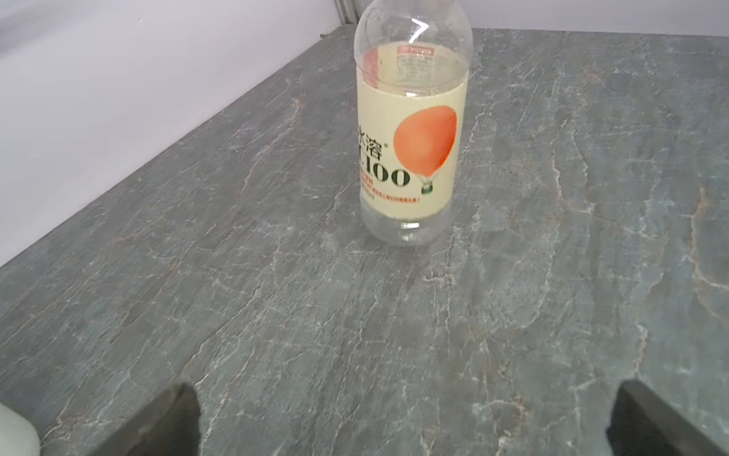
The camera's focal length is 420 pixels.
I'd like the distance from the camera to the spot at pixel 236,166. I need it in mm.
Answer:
478 millimeters
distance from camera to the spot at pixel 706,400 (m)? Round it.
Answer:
0.20 meters
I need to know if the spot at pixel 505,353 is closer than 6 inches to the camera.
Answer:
no
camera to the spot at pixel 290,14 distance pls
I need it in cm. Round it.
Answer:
68 centimeters
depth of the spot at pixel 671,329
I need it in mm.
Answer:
229 millimeters
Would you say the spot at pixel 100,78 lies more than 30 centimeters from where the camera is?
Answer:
yes
